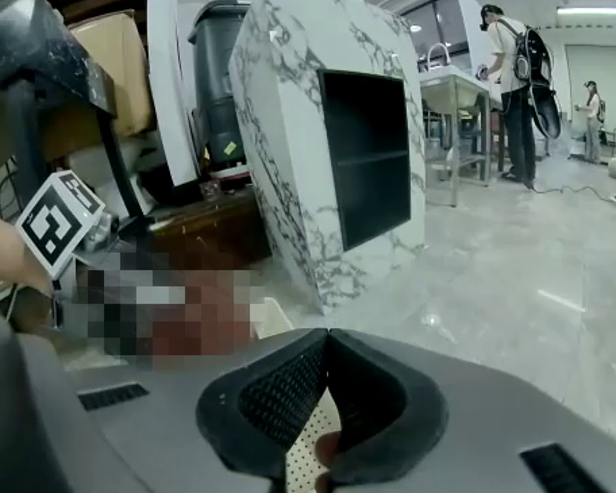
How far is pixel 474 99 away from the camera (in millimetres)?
979

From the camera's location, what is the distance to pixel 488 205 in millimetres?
958

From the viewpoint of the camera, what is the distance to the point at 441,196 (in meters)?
1.24

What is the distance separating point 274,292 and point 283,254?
5.24 inches

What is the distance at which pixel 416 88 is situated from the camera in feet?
1.45

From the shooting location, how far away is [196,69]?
84.5 centimetres

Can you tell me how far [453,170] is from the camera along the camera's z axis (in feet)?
3.34

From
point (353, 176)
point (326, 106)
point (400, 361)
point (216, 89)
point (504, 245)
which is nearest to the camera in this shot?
point (400, 361)

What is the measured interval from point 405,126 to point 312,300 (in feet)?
1.86

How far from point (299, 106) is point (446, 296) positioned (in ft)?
2.00

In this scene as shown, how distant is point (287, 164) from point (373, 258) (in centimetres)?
35.8

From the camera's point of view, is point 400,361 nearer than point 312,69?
Yes

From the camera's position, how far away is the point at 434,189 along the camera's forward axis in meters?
1.40

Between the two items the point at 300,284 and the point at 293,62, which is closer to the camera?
the point at 293,62

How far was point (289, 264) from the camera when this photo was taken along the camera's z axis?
677 mm

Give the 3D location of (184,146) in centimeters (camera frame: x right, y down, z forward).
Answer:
(-57.4, -44.1, 80.3)

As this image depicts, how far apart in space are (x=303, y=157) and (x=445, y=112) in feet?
4.76

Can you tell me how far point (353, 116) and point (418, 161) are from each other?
28.0 centimetres

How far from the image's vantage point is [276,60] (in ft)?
0.93

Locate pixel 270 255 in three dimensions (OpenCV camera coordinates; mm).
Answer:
(-170, 44, 937)

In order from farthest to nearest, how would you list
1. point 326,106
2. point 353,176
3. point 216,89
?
1. point 216,89
2. point 353,176
3. point 326,106

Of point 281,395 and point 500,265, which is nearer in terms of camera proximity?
point 281,395

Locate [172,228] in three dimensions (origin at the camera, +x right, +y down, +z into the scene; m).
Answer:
(-0.518, -0.058, 0.711)
